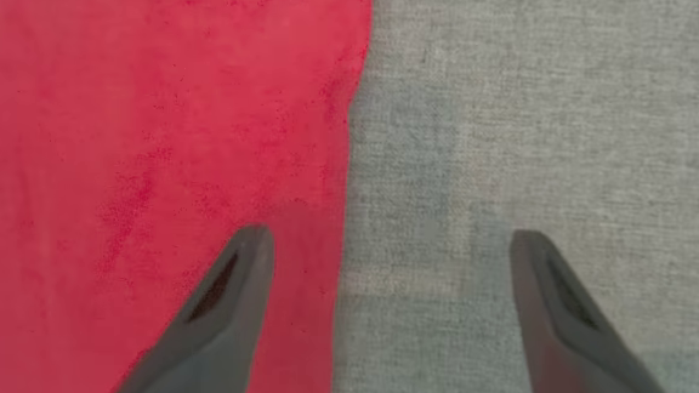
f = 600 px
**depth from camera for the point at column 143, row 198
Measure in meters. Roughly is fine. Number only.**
0.16

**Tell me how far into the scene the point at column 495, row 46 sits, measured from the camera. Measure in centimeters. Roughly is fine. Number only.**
16

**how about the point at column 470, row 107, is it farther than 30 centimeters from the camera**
No.

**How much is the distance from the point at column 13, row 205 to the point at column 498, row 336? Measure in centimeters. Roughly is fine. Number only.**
14

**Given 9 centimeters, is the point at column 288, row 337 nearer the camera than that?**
No.

